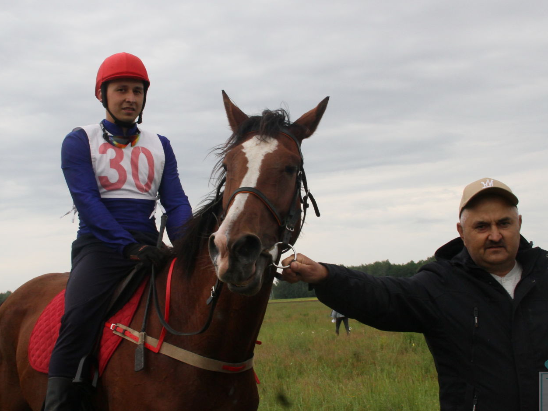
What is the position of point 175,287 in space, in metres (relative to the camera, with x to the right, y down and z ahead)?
(-0.60, 0.49, 3.17)

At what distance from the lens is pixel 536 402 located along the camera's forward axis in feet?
7.99

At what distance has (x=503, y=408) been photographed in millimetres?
2469

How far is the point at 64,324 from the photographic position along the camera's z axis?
3182 mm

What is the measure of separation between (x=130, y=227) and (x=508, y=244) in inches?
94.8

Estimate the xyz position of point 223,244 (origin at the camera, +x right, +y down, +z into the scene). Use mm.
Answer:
(-216, 165, 2228)

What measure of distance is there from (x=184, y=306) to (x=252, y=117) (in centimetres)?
117

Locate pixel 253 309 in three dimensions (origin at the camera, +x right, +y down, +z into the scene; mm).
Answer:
(-113, 573, 2897)

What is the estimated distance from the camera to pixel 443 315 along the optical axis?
8.96 ft

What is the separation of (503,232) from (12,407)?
4159 mm

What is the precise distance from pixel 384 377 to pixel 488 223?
541 centimetres

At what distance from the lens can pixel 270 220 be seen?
100 inches

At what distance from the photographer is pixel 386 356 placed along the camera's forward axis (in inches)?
380

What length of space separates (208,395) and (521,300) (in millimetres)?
1691

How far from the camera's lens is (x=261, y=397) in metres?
7.36

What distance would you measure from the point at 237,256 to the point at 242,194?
379mm

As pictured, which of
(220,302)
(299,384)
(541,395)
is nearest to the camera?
(541,395)

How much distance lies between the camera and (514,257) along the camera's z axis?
2.78 meters

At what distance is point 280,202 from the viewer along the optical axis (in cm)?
268

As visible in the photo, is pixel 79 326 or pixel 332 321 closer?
pixel 79 326

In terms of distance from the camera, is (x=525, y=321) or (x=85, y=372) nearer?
(x=525, y=321)

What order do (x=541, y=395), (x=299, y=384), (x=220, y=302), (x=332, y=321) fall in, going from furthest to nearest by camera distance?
(x=332, y=321) > (x=299, y=384) > (x=220, y=302) > (x=541, y=395)

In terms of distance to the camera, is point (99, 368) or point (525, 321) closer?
point (525, 321)
